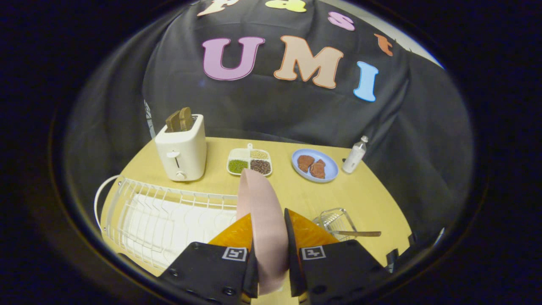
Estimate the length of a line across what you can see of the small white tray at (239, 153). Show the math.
True size ≈ 17.0 cm
Edges: (228, 159), (270, 159)
Size in the image = 270 - 228 = 42 px
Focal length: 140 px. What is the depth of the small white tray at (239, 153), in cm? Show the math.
Distance from the camera = focal length × true size / size in the image = 140 × 17.0 / 42 = 56.7 cm
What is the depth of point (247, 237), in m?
0.083
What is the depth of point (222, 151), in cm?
57.3
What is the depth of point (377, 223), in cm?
32.7
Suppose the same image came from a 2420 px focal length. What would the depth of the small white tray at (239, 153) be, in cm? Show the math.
Distance from the camera = focal length × true size / size in the image = 2420 × 17.0 / 42 = 979.5 cm
